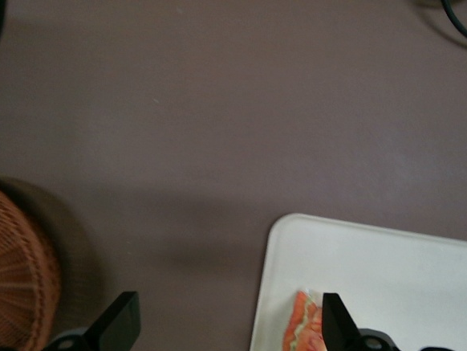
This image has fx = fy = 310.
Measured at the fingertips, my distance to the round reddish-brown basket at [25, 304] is 38 centimeters.
